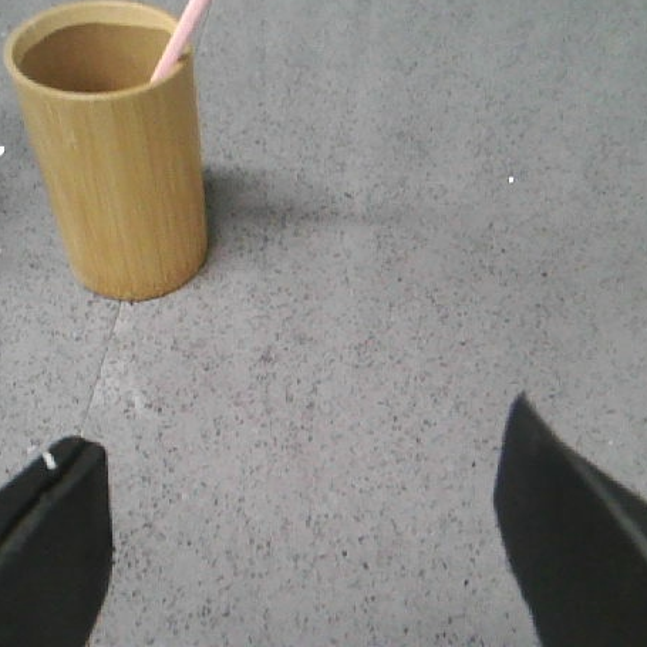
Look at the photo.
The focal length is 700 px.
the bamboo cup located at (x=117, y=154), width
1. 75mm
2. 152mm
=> 1.
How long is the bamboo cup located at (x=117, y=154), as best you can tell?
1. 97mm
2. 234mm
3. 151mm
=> 3.
